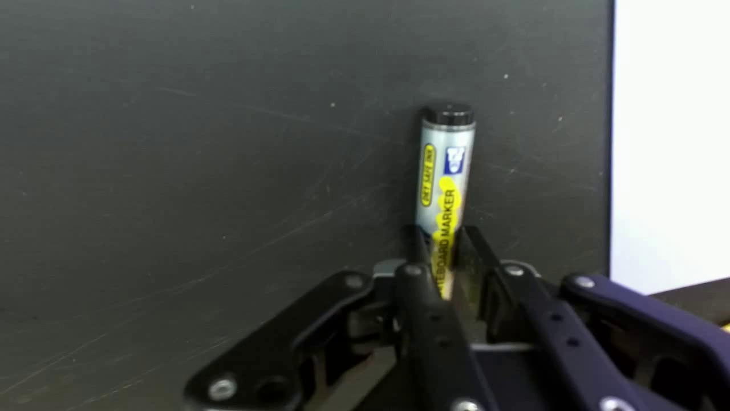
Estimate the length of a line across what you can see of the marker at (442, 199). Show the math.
Real size ≈ 1.8 cm
Edges: (418, 196), (463, 202)
Size in pixels = √((463 - 418)² + (202 - 196)²) = 45 px
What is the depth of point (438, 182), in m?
0.16
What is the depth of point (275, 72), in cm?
15.1
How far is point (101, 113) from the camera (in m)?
0.15
